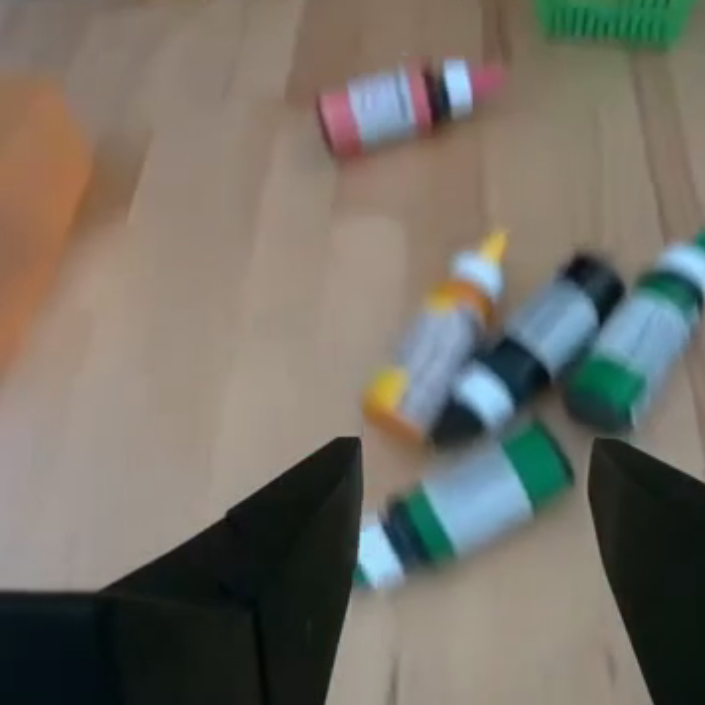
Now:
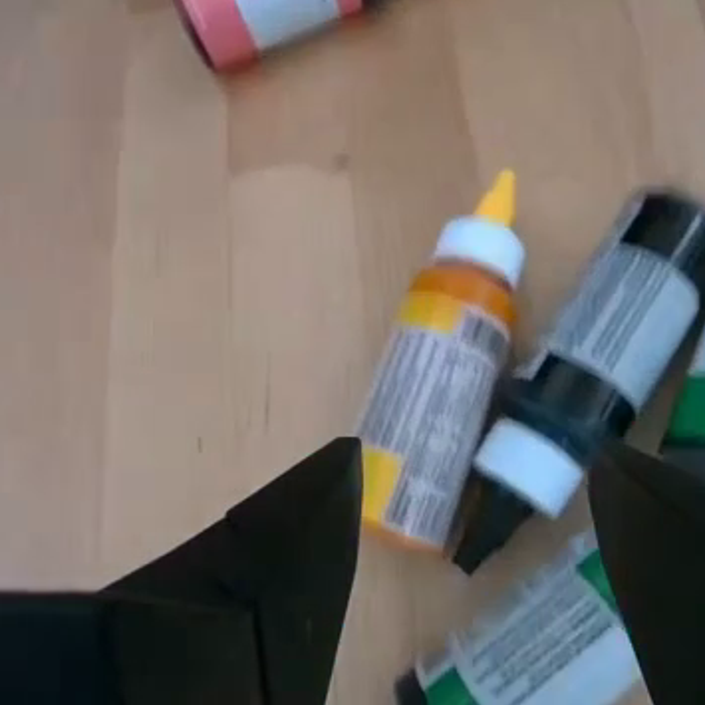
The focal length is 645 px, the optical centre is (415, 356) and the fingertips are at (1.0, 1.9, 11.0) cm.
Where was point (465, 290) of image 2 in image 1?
[462, 293]
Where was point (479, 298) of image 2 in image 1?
[470, 300]
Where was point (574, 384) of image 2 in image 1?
[515, 352]
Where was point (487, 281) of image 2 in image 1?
[477, 290]
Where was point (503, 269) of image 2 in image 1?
[489, 284]
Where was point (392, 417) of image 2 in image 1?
[408, 356]
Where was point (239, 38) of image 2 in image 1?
[352, 138]
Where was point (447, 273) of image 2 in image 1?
[454, 282]
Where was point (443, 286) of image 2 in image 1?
[450, 289]
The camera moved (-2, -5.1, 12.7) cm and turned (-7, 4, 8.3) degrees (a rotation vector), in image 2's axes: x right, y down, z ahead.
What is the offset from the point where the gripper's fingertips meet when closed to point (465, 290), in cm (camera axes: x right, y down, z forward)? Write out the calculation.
Match in image 1: (462, 293)
Lens distortion: small
Corrected for the turn = (462, 293) rotated by (7, -4, -8.3) degrees = (402, 210)
Shift in y = 210 - 290 = -80 px
Pixels from centre = 210 - 356 = -146 px
Depth = (focal length * move down - pixels from centre * move ahead) / shift = (645 * (-5.1) - (-146) * 12.7) / (-80) = (-3289.5 - (-1854.2)) / (-80) = -1435.3 / (-80) = 17.9 cm
Right of the camera = (x - centre x) * depth / focal length = (465 - 415) * 17.9 / 645 = 1.4 cm
Down from the camera = (y - centre y) * depth / focal length = (290 - 356) * 17.9 / 645 = -1.8 cm
Offset = (right, down, depth) - fingertips = (1.4, -1.8, 17.9) - (1.0, 1.9, 11.0) = (0.4, -3.7, 6.9) cm
Between the fingers? no
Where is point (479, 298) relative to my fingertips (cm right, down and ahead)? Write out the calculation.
Match in image 1: (470, 300)
Lens distortion: small
Corrected for the turn = (470, 300) rotated by (7, -4, -8.3) degrees = (411, 216)
Shift in y = 216 - 298 = -82 px
Pixels from centre = 216 - 356 = -140 px
Depth = (focal length * move down - pixels from centre * move ahead) / shift = (645 * (-5.1) - (-140) * 12.7) / (-82) = (-3289.5 - (-1778)) / (-82) = -1511.5 / (-82) = 18.4 cm
Right of the camera = (x - centre x) * depth / focal length = (479 - 415) * 18.4 / 645 = 1.8 cm
Down from the camera = (y - centre y) * depth / focal length = (298 - 356) * 18.4 / 645 = -1.7 cm
Offset = (right, down, depth) - fingertips = (1.8, -1.7, 18.4) - (1.0, 1.9, 11.0) = (0.8, -3.6, 7.4) cm
Between the fingers? no
